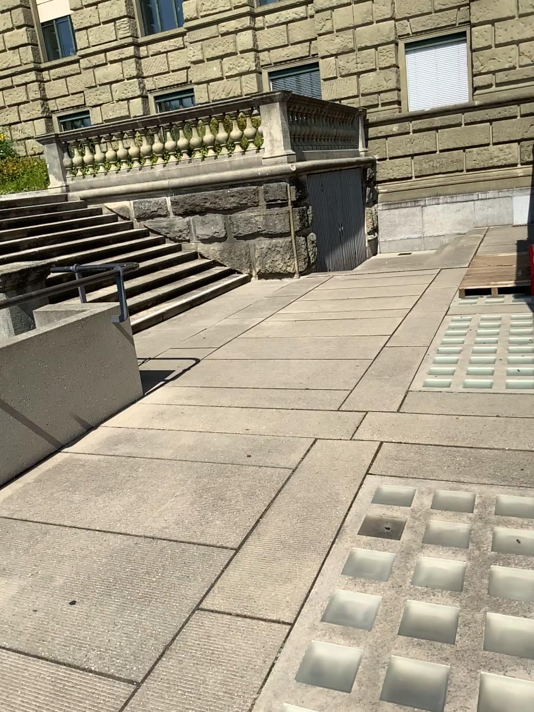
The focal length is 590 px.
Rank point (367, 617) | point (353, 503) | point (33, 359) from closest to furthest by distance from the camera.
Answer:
point (367, 617), point (353, 503), point (33, 359)

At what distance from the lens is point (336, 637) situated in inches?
77.9

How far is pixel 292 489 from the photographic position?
2.99 meters

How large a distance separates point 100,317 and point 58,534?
1.91m

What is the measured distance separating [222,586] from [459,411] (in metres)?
2.00

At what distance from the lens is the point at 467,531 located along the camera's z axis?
2443 mm

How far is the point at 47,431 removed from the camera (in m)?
3.79

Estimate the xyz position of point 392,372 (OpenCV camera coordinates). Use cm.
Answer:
(96, 19, 447)

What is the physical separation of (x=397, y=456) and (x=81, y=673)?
1.87 m

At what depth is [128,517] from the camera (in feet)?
9.59

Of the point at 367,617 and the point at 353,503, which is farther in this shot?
the point at 353,503

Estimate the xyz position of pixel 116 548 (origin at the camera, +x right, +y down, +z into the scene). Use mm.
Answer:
(-673, 903, 2676)

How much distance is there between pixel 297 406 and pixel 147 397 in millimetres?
1243

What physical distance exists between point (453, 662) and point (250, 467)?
5.35 feet

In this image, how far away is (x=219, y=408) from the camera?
421cm

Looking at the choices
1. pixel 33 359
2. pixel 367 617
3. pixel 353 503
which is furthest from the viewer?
pixel 33 359

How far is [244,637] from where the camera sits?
204 centimetres

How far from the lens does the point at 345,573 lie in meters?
2.30

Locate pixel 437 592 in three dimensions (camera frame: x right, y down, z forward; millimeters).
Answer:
(619, 885, 2145)

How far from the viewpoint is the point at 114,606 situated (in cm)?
229

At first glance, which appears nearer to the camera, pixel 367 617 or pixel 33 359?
pixel 367 617

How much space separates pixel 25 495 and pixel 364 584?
6.67 feet
